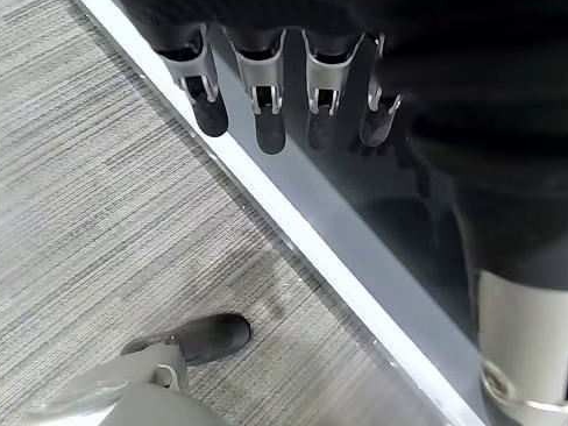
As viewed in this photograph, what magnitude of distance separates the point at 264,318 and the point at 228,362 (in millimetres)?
78

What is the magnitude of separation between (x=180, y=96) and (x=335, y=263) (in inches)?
11.31

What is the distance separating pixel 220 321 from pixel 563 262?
518mm

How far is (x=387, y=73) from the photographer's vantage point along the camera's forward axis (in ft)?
0.20

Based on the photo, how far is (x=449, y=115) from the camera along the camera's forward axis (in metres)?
0.06

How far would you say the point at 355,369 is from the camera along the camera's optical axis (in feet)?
1.79

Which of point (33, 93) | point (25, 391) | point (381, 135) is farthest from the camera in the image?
point (33, 93)

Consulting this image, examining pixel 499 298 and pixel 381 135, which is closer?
pixel 499 298

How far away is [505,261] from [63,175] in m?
0.61

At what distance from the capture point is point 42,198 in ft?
1.79

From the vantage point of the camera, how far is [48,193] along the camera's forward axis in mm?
548

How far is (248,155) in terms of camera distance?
0.45 meters

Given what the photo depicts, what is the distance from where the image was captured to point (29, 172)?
551mm

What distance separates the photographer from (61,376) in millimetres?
503

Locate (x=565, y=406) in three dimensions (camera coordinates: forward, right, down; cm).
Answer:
(7.3, 5.9, 4.1)

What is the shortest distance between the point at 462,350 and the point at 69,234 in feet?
1.79

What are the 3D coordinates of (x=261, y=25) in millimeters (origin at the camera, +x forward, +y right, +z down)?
(79, -5, -40)

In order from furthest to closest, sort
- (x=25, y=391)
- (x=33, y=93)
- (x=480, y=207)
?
(x=33, y=93) > (x=25, y=391) > (x=480, y=207)

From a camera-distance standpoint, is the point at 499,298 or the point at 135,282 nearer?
the point at 499,298

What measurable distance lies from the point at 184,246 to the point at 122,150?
175 millimetres

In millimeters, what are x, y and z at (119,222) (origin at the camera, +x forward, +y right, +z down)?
(551, -239, 14)

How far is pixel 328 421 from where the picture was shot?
1.723 feet

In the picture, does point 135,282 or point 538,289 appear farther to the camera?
point 135,282
